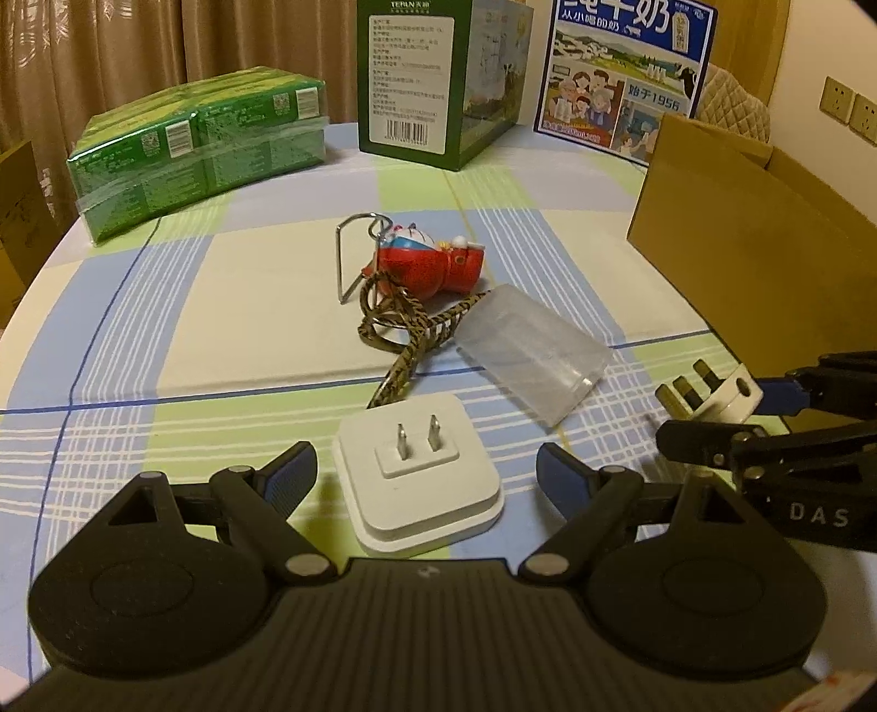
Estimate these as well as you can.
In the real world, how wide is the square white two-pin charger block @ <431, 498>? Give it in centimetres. 6.0 cm
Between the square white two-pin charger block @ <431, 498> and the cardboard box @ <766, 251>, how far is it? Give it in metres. The distance is about 0.259 m.
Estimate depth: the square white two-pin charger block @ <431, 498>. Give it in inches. It's roughly 5.7 in from the lens.
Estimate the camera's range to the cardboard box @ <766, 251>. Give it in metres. 0.197 m.
